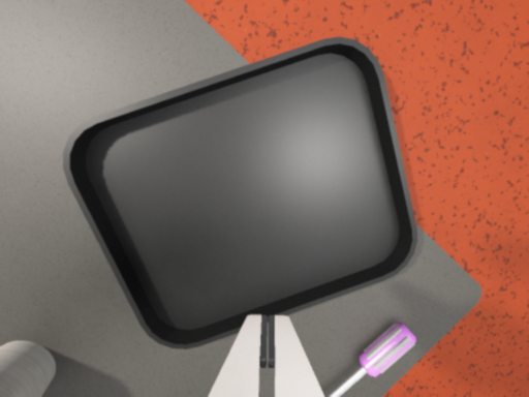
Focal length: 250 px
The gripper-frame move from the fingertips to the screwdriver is 113 millimetres right, 164 millimetres down and 102 millimetres forward.
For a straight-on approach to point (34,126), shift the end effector 195 millimetres left and 57 millimetres up.
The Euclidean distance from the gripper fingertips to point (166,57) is 211 millimetres.
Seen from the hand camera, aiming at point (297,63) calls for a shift up.
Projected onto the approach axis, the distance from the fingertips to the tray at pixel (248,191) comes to 139 millimetres.
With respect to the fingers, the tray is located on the left.
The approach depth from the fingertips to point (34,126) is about 135 millimetres.
